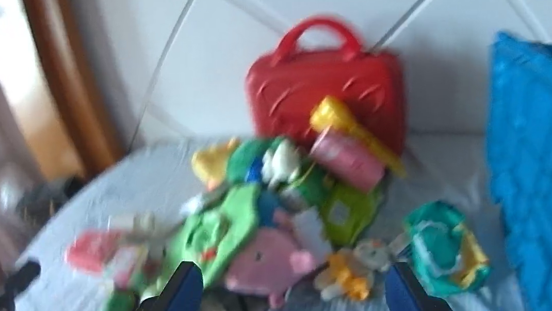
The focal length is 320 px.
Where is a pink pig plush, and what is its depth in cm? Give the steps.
Position in the image: (273, 263)
Opposite edges: (244, 248), (290, 287)
Span in the image = sqrt((290 - 244)^2 + (287 - 248)^2) = 60 px
True span ≈ 7.9 cm
Depth = focal length * true span / span in the image = 320 * 7.9 / 60 = 42.1 cm
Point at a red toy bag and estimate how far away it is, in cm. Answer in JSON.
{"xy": [290, 79], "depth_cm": 53.5}
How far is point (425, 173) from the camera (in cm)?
58.4
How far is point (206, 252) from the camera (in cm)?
43.1
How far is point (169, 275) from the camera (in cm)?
46.2
